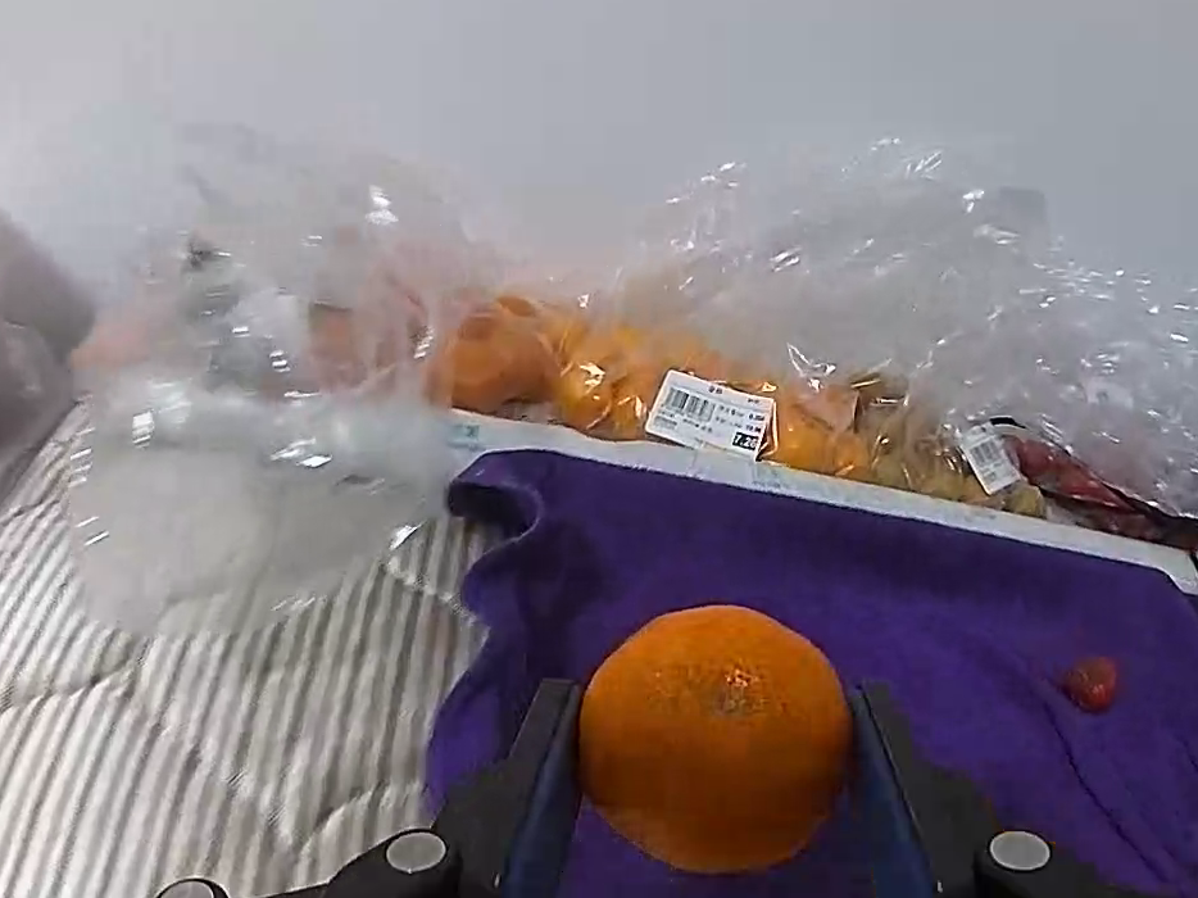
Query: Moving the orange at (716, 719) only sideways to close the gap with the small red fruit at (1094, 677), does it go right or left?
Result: right
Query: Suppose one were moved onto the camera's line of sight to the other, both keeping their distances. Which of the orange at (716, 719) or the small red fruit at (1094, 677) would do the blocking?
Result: the orange
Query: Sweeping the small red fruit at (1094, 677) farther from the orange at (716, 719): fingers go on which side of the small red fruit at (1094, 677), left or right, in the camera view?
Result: left
